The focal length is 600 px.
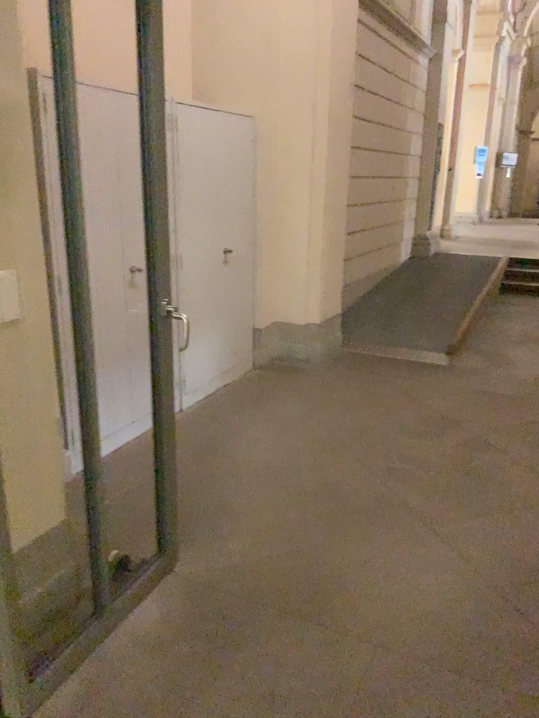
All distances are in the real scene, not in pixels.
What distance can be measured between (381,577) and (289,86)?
356 centimetres

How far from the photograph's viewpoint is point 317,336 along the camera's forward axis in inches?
195

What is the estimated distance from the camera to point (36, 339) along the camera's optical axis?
1.83 m

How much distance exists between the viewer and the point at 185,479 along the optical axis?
9.94 feet

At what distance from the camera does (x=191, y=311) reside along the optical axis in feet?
12.5

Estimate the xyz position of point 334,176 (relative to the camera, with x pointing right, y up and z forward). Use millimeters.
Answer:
(490, 1392, 4637)

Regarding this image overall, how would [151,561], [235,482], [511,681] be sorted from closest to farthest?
[511,681] → [151,561] → [235,482]

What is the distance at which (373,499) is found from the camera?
2.89m

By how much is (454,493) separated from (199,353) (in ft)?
6.18

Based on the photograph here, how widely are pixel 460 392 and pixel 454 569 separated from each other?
7.04 feet

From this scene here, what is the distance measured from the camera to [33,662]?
6.13 ft

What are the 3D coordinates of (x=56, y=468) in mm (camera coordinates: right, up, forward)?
(-713, -371, 1996)

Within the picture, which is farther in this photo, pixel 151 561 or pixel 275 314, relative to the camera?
pixel 275 314

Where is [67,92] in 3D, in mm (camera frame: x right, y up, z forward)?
(-514, 669, 1519)

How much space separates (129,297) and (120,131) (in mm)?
502

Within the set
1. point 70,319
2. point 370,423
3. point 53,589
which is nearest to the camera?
point 70,319

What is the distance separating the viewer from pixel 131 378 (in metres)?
2.01

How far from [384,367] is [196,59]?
272 cm

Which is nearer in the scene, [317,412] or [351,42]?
[317,412]

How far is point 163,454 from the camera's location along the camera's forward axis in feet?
7.33

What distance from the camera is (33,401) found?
73.1 inches

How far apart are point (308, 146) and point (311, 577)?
129 inches

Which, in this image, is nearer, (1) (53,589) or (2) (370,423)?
(1) (53,589)
